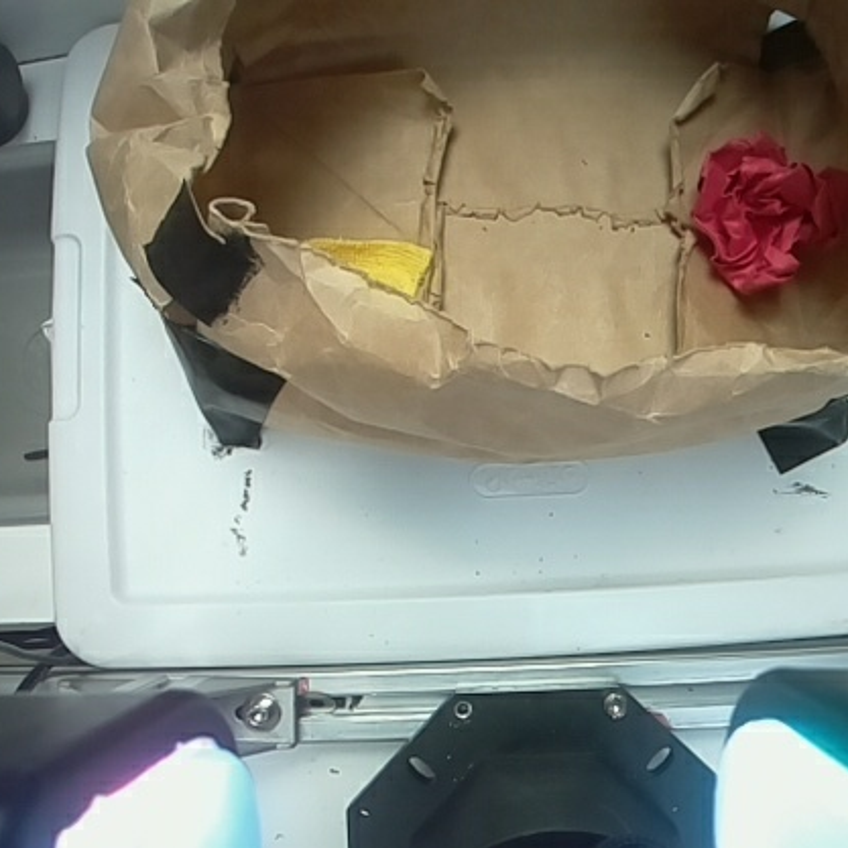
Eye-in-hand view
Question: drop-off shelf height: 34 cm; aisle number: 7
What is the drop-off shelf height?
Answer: The drop-off shelf height is 34 cm.

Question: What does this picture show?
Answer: An open brown paper bag, taped with black tape to a white plastic lid or bin, holds a crumpled red item and a yellow piece of material, with parts of a gripper at the bottom edge.

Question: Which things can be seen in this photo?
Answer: Brown paper bag, crumpled red item, yellow material, black tape, white plastic surface, gripper parts

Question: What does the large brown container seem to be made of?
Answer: It seems to be made of brown paper.

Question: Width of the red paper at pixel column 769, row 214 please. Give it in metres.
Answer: around 0.056 m

